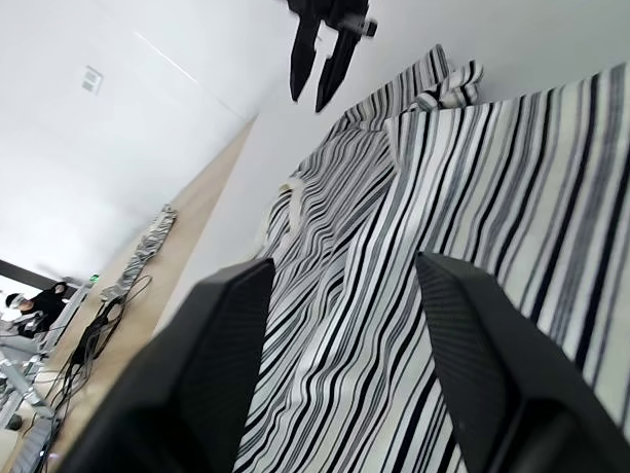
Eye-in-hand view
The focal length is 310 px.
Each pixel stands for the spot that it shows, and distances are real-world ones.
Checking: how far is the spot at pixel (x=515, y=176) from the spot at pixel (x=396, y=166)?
Roughly 9.6 centimeters.
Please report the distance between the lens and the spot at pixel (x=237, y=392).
The camera is 7.1 centimeters from the spot at pixel (x=237, y=392).
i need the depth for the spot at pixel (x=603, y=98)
Roughly 15.9 centimeters from the viewpoint.
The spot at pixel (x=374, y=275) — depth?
Somewhere near 20.7 centimeters.
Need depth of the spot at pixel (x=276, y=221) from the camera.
Close to 38.7 centimeters.
